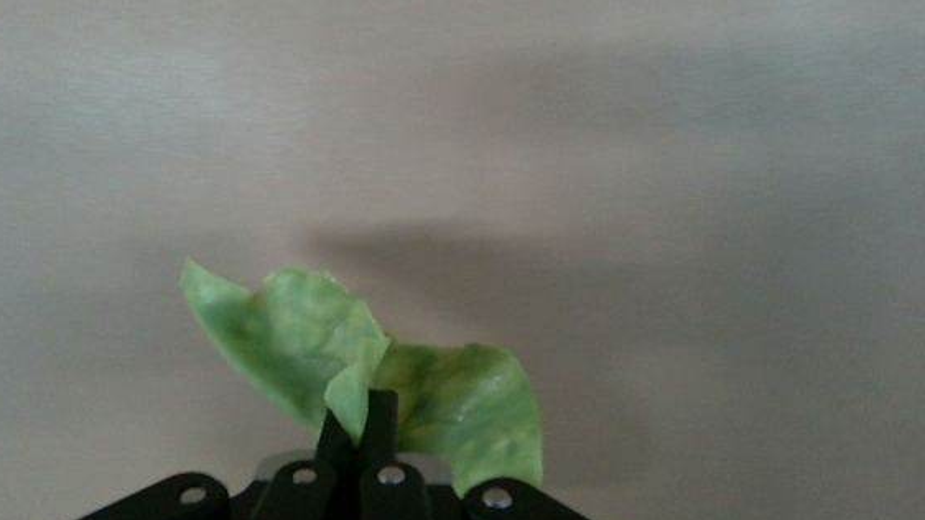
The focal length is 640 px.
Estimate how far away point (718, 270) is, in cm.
25.4
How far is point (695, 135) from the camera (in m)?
0.245
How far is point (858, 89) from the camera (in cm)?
24.0
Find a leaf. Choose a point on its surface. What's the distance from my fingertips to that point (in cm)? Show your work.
Where the fingertips would meet: at (363, 445), depth ≈ 16.4 cm
Leaf: at (305, 338), depth ≈ 15.4 cm
Ahead = object depth - fingertip depth = 15.4 - 16.4 = -1.0 cm
Right of the fingertips ≈ -1.3 cm
Down from the fingertips ≈ -3.0 cm
Distance = √(ahead² + right² + down²) = √((-1.0)² + (-1.3)² + (-3.0)²) = 3.4 cm
